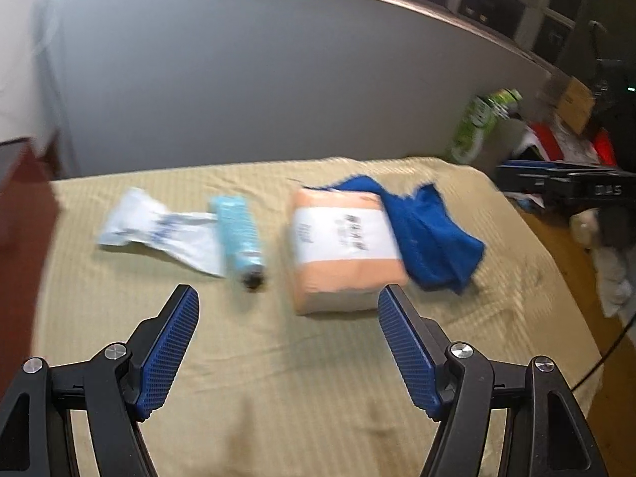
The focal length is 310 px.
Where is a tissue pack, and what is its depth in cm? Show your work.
Pixel: (343, 251)
Opposite edges: (291, 251), (398, 251)
Span in pixels = 398 - 291 = 107 px
Real span: about 8.8 cm
Depth = focal length * real span / span in pixels = 310 * 8.8 / 107 = 25.5 cm
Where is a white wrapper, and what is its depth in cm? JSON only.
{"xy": [159, 233], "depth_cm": 25.7}
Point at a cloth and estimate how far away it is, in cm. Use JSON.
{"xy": [431, 235], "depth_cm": 26.9}
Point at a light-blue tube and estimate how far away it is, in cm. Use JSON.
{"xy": [240, 241], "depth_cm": 26.2}
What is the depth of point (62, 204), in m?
0.273
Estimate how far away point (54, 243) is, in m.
0.241
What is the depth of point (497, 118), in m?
0.702
